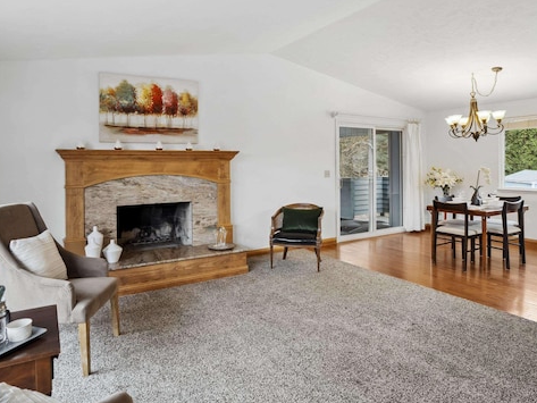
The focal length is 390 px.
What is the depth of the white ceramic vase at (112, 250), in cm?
401.2
